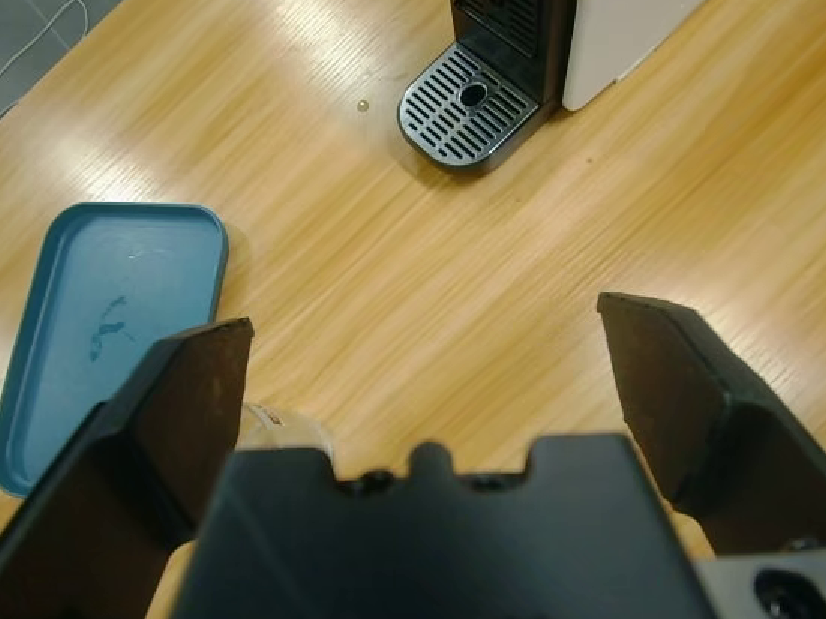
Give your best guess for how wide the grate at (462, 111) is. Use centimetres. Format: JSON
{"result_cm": 7.4}
